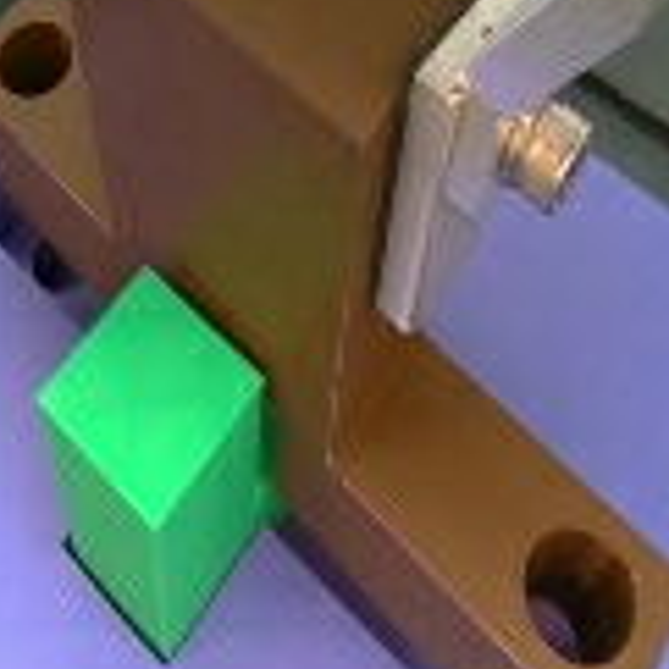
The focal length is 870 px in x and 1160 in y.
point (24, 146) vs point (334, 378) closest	point (334, 378)
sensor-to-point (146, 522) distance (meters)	0.146
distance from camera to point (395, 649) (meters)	0.213
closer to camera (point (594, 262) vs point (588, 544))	point (588, 544)
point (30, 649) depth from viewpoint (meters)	0.186
